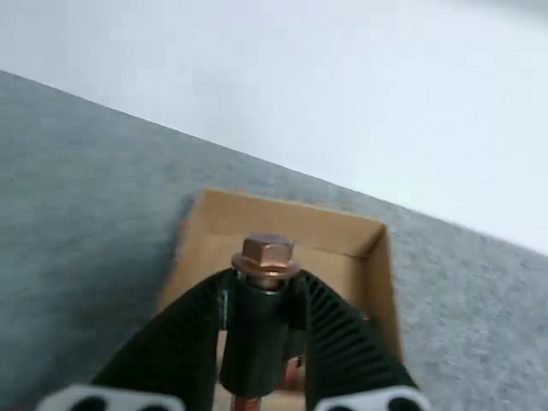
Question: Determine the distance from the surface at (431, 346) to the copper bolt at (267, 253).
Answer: approximately 24.9 centimetres

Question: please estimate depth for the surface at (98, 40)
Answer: approximately 41.2 centimetres

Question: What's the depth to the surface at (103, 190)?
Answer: approximately 36.9 centimetres

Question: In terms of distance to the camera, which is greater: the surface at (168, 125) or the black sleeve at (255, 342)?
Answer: the surface at (168, 125)

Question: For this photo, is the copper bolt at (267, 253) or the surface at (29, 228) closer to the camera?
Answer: the copper bolt at (267, 253)

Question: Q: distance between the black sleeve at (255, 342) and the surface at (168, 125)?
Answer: approximately 38.4 centimetres

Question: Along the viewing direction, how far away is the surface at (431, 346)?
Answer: approximately 30.9 centimetres

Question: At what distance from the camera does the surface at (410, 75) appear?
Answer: approximately 33.4 centimetres

